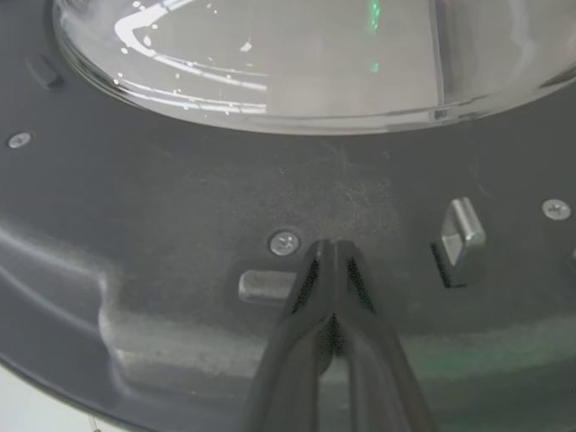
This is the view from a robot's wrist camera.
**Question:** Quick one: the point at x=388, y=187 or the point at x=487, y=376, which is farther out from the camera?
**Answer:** the point at x=388, y=187

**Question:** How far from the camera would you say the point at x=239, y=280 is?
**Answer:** 11.0 cm

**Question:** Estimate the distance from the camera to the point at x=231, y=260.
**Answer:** 11.5 cm

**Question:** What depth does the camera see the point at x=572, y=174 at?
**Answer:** 12.4 cm

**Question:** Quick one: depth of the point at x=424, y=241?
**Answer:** 11.3 cm

